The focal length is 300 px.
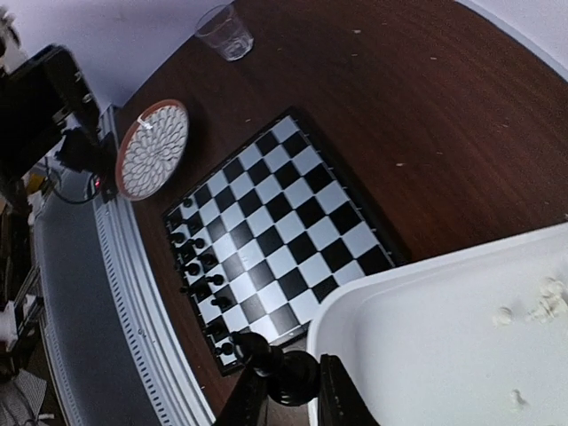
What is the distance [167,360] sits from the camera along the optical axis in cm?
42.2

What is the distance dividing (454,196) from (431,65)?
0.196 meters

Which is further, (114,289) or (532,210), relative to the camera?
(114,289)

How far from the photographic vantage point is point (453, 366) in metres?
0.266

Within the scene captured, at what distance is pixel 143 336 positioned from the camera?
1.485 ft

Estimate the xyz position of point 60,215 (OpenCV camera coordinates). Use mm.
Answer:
(-652, 12, 694)

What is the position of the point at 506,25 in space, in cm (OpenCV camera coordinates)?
(34.2, -29.1, 32.3)

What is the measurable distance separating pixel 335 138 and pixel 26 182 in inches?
39.58

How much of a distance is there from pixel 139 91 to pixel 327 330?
2.281 ft

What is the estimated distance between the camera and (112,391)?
1.508 ft

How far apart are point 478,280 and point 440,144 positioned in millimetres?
169

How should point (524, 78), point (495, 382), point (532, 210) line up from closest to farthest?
point (495, 382), point (532, 210), point (524, 78)

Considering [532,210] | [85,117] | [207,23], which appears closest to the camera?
[85,117]

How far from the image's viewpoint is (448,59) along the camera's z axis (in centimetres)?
35.2

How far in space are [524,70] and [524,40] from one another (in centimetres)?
6.8

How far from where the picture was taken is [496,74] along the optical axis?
31.7 cm

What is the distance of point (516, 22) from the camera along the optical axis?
309 mm

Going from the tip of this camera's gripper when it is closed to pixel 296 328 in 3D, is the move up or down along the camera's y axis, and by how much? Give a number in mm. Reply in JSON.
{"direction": "down", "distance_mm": 85}

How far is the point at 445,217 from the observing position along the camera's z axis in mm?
313

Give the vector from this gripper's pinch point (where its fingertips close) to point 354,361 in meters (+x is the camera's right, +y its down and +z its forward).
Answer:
(0.073, 0.116, 0.215)

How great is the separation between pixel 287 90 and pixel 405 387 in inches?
17.55

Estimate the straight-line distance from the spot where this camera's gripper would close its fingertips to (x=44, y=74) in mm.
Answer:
232

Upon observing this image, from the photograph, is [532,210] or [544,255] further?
[532,210]

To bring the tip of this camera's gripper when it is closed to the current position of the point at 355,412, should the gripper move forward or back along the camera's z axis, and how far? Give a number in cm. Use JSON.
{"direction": "back", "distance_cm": 3.2}

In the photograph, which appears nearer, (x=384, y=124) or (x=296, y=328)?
(x=296, y=328)

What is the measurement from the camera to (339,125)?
0.397 metres

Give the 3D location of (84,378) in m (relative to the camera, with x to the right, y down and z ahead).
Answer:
(-0.466, 0.383, 0.506)
